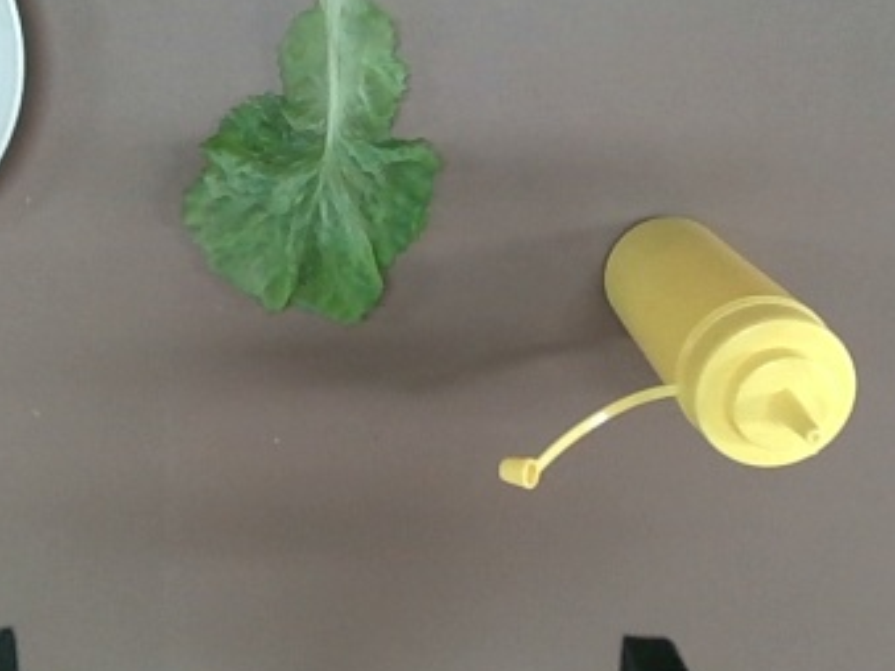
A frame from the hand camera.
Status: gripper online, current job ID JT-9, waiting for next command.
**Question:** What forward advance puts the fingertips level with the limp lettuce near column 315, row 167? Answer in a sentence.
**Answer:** The limp lettuce near column 315, row 167 lies ahead of the gripper tips, along the gripper axis, by 35.2 cm.

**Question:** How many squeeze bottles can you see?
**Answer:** Just one

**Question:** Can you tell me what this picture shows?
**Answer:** A green lettuce leaf and a yellow squeeze bottle with its tethered cap off sit on a brownish-grey surface, with the edge of a pale round object at the left.

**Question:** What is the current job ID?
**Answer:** JT-9

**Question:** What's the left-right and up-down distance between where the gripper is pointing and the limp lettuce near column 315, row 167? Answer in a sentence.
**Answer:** To center the limp lettuce near column 315, row 167 on the tool axis, the gripper moves 2.6 cm left and 8.0 cm up.

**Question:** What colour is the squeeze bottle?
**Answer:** Yellow

